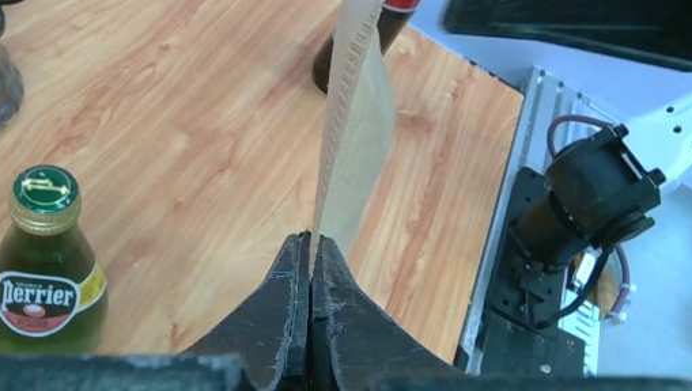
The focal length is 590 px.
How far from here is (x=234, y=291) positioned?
1.477 feet

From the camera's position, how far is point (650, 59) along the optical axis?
0.538 feet

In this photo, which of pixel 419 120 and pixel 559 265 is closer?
pixel 559 265

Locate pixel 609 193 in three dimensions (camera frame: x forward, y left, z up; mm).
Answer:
(481, -210, 2)

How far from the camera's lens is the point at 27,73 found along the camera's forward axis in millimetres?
483

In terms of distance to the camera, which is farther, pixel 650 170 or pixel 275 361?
pixel 650 170

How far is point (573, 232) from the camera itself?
1.773 feet

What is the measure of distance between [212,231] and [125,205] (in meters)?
0.071

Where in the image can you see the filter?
[356,106]

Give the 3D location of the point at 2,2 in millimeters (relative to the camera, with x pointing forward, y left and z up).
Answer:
(376, 230, 130)

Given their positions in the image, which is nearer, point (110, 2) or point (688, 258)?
point (110, 2)

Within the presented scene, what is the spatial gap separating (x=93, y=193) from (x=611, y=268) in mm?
511

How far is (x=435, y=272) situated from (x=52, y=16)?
16.82 inches

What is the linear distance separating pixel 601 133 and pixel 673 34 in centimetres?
34.6

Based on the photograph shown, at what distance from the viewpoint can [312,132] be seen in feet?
1.899

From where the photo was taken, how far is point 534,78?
78.8 centimetres

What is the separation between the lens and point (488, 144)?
67.6 cm

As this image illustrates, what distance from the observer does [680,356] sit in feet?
1.974
